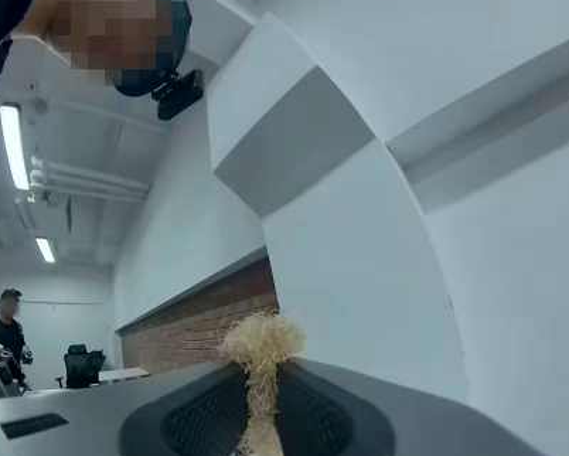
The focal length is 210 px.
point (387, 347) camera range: 36.3 centimetres
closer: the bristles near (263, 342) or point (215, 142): The bristles near (263, 342)
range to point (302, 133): 46.3 centimetres
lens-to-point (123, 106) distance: 147.9 centimetres
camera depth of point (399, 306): 36.4 centimetres
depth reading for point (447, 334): 29.5 centimetres
